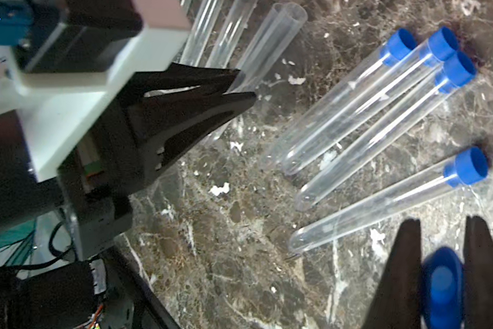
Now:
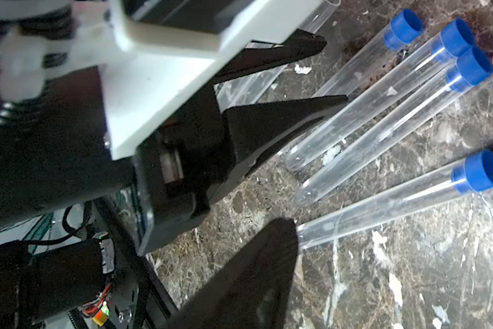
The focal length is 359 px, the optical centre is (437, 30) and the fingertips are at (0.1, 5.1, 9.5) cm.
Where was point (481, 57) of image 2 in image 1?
[466, 62]
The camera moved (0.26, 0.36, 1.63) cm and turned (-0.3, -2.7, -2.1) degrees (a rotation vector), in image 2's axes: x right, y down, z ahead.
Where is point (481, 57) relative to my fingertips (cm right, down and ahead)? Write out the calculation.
In image 1: (466, 62)
Lens distortion: small
Without the rotation = (466, 62) rotated by (0.3, 2.7, 2.1) degrees = (482, 62)
Disparity in y = 62 - 57 = 5 px, too small to triangulate
Depth by eye ~ 16.9 cm
Right of the camera = (x - centre x) * depth / focal length = (481 - 437) * 16.9 / 359 = 2.1 cm
Down from the camera = (y - centre y) * depth / focal length = (57 - 30) * 16.9 / 359 = 1.3 cm
From the fingertips = (right, down, depth) - fingertips = (2.1, 1.3, 16.9) - (0.1, 5.1, 9.5) = (2.0, -3.8, 7.4) cm
If I closed now, would that point be between the fingertips? no
